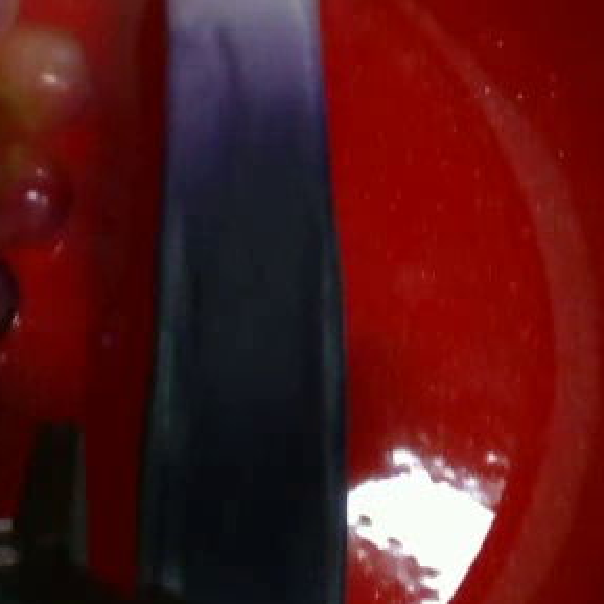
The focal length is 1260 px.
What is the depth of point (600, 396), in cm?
25.3
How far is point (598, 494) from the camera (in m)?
0.249
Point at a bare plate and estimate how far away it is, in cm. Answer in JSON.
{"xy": [571, 218], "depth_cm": 25.7}
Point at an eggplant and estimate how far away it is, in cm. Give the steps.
Position in the image: (241, 320)
Edges: (161, 237), (335, 237)
Size in the image = 335 - 161 = 174 px
Real size: about 3.0 cm
Depth = focal length * real size / size in the image = 1260 * 3.0 / 174 = 21.7 cm
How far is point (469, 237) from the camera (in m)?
0.261
